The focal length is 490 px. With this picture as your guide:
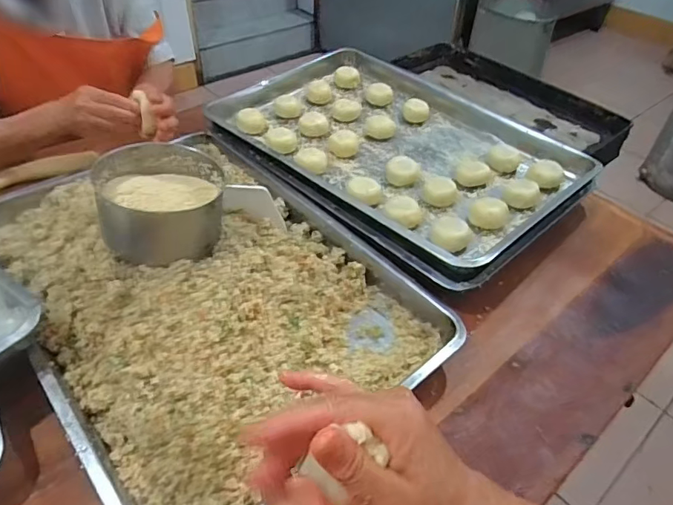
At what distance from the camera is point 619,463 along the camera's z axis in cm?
137.7

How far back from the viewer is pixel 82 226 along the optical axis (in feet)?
2.023

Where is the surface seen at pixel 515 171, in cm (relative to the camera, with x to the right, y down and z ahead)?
(30.8, -13.9, 83.2)

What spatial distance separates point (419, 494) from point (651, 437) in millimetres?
1393

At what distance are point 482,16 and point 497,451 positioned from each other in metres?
2.176

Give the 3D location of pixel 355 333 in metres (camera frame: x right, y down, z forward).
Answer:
(0.023, 0.100, 0.602)

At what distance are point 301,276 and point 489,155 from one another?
0.440m

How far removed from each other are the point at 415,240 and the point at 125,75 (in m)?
0.640

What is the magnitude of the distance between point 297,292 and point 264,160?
12.23 inches

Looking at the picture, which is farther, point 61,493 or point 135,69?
point 135,69

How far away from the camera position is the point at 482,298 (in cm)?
66.1

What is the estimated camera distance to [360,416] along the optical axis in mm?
258

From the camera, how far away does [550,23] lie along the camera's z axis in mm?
2270

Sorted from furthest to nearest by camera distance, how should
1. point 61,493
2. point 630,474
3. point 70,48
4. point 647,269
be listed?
1. point 630,474
2. point 70,48
3. point 647,269
4. point 61,493

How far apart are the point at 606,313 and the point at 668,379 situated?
875mm

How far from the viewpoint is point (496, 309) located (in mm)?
653

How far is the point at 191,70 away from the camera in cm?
242.0

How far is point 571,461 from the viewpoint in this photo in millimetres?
502

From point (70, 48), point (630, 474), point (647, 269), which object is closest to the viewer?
point (647, 269)

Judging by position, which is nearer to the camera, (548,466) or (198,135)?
(548,466)

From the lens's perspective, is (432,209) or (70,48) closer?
(432,209)

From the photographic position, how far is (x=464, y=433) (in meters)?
0.529

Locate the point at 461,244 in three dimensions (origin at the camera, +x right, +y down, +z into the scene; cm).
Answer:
(16.9, -1.1, 65.7)
